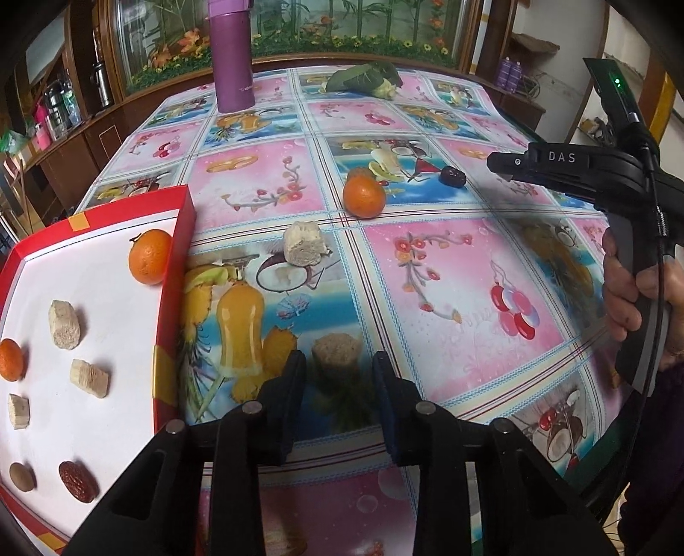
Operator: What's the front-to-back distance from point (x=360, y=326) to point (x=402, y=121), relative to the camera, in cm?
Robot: Something like 16.9 cm.
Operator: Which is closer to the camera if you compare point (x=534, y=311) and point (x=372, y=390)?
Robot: It looks like point (x=372, y=390) is nearer.
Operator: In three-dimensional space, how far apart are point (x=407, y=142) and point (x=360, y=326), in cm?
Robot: Approximately 24.3 cm.
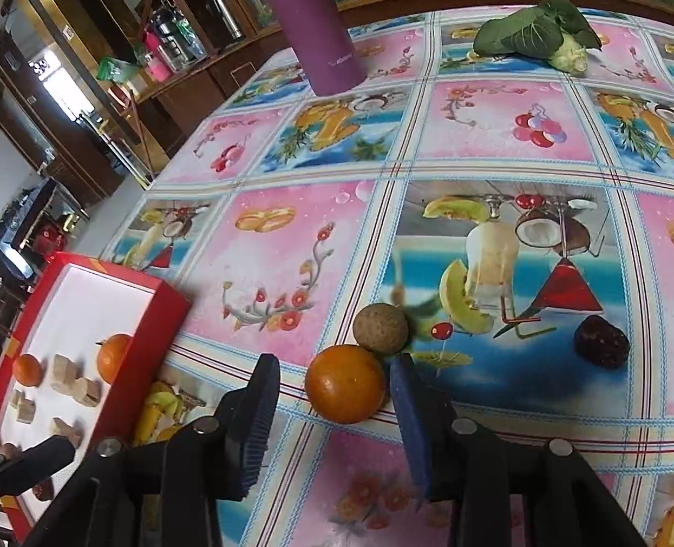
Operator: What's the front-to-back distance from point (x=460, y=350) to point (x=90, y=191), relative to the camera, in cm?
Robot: Something like 286.0 cm.
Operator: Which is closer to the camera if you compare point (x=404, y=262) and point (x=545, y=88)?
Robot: It looks like point (x=404, y=262) is nearer.
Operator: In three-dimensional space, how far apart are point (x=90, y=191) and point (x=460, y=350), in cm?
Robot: Approximately 419.4 cm.
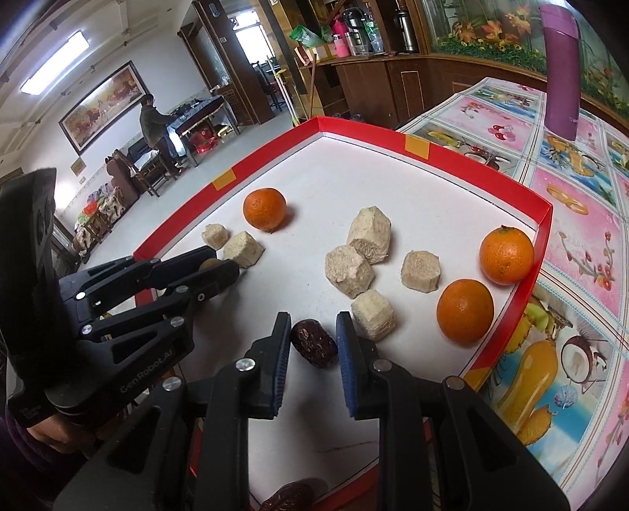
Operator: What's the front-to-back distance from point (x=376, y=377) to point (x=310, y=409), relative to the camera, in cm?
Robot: Something like 3.4 cm.
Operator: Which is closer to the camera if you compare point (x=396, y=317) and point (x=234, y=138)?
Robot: It looks like point (x=396, y=317) is nearer.
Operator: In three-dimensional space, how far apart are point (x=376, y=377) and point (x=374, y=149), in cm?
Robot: Approximately 21.7 cm.
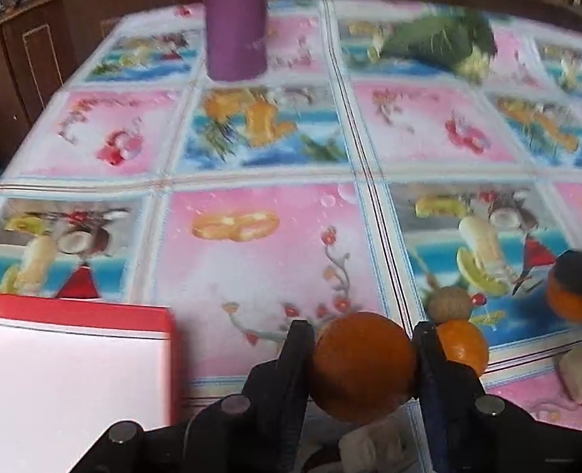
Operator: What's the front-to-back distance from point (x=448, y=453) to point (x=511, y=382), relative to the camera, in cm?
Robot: Something like 10.5 cm.
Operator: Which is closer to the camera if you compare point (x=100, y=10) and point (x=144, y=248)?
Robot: It looks like point (x=144, y=248) is nearer.
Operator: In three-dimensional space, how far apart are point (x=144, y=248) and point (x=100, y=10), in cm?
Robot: Approximately 123.4 cm.
